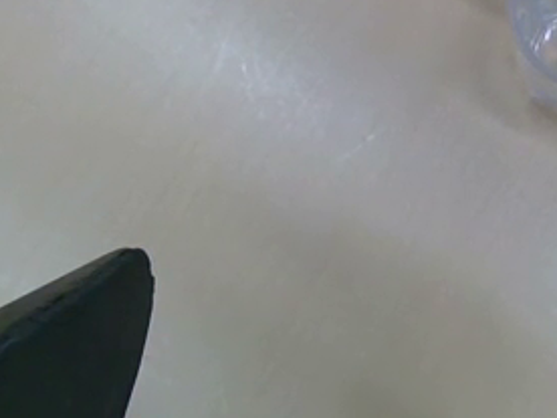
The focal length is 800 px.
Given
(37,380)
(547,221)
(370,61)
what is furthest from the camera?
(370,61)

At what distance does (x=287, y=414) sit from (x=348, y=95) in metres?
0.127

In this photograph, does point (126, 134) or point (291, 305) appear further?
point (126, 134)

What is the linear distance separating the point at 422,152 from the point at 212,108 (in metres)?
0.088

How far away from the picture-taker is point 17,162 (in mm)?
350

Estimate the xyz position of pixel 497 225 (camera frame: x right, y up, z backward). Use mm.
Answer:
(85, -6, -304)

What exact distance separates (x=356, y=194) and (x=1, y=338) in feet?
0.731

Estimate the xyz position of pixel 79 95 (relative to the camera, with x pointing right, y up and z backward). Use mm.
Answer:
(-82, 48, -347)

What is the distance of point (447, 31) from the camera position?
316 millimetres

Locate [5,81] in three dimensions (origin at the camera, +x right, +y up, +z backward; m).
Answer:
(-0.114, 0.054, -0.355)

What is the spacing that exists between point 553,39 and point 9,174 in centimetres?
23.1

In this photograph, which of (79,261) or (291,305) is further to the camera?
(79,261)

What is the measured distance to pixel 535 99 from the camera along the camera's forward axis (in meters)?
0.306

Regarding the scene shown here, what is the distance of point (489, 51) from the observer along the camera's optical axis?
12.28 inches

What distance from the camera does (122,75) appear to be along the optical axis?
1.129ft

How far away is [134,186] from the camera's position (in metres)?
0.338

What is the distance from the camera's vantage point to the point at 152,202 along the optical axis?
0.335 meters

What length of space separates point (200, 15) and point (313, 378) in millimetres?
156

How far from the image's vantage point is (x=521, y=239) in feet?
0.990

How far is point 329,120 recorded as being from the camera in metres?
0.323

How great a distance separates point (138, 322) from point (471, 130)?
0.647 ft

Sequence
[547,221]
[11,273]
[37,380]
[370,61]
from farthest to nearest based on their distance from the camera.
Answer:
1. [11,273]
2. [370,61]
3. [547,221]
4. [37,380]

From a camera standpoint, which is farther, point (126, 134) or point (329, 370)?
point (126, 134)
